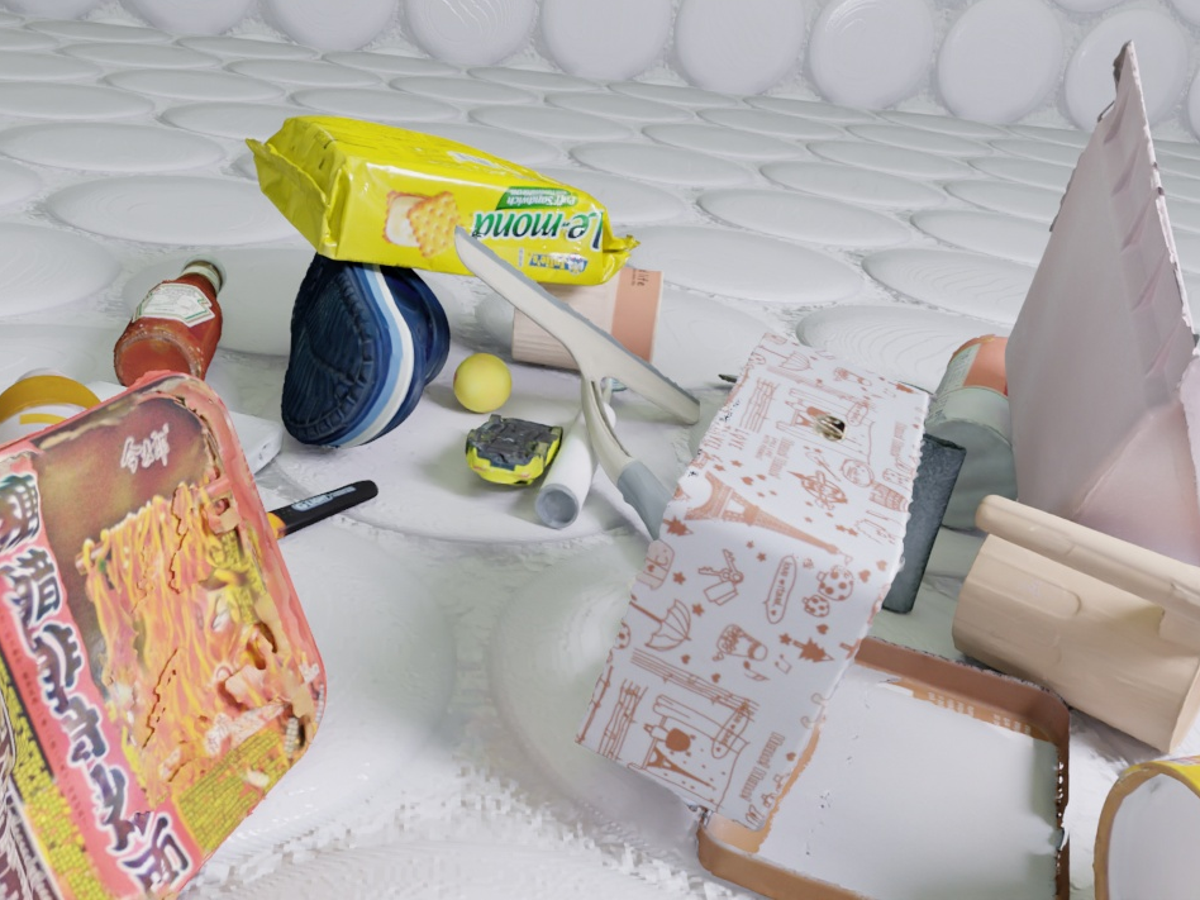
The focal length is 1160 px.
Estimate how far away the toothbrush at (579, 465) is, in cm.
75.1
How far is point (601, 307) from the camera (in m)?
0.854
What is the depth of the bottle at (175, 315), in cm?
81.7
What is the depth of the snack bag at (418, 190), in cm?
80.9
